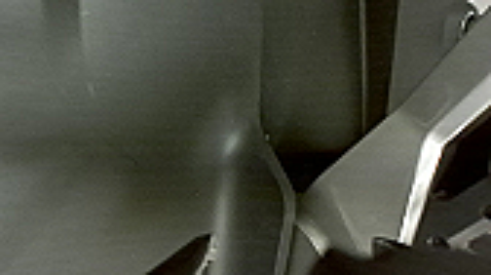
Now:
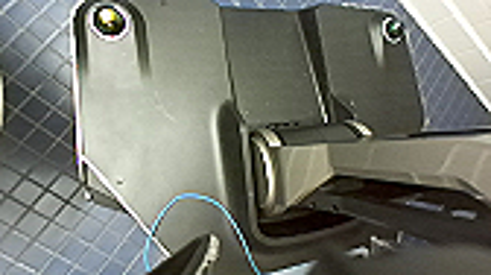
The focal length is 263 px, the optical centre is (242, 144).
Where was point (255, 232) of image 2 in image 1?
out of view
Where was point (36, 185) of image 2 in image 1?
out of view
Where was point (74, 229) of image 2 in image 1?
out of view
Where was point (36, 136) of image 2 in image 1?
out of view
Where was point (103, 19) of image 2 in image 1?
out of view
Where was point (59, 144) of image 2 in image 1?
out of view
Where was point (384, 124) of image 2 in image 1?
hidden
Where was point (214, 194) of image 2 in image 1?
out of view
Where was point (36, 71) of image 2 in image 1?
out of view
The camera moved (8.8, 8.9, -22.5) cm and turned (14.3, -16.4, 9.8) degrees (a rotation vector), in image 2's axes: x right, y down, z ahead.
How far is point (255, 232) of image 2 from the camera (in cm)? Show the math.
Match in image 1: out of view, so can't triangulate
Depth by eye ≈ 37.2 cm
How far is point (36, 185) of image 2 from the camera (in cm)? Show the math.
Match in image 1: out of view, so can't triangulate
Depth by eye ≈ 58.1 cm
